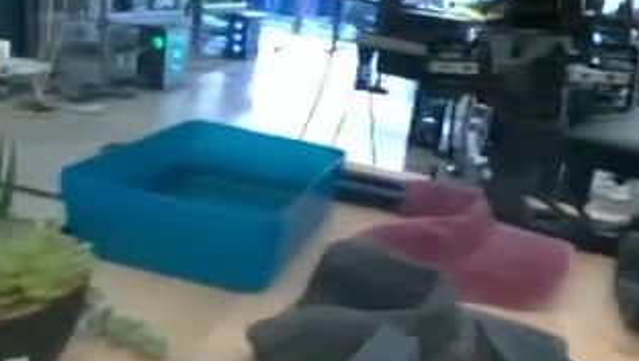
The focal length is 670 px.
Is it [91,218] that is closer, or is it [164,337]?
[164,337]

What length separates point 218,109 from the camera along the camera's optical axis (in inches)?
176.37

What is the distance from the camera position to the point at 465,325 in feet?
1.43

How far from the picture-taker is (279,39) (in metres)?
5.05

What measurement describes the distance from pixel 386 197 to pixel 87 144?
3.20 m

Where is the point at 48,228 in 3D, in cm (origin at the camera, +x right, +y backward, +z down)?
(-15.8, -40.2, 2.9)

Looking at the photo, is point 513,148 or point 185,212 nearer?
point 185,212

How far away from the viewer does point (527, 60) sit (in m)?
0.52

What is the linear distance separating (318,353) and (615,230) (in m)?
0.46

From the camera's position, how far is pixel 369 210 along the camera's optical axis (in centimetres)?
75.3

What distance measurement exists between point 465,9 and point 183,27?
13.935 feet

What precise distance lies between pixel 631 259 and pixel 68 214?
1.684 ft

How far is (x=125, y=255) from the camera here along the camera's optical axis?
0.55m

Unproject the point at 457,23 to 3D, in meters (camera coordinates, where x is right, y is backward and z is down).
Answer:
(0.260, -1.236, -0.291)

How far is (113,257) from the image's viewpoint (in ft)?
1.81

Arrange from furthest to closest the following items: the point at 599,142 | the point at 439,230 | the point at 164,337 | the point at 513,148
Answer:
the point at 599,142 > the point at 513,148 > the point at 439,230 > the point at 164,337

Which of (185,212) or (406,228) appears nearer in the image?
(185,212)

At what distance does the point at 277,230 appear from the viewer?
51.1 cm

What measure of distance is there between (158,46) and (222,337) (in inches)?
194.37

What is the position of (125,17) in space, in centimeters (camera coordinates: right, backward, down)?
(-138.4, -501.0, -117.2)

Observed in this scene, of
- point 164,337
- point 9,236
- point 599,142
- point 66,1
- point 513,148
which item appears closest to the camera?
point 9,236

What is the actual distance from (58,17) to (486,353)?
5.08 m

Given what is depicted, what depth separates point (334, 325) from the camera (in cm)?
39.6
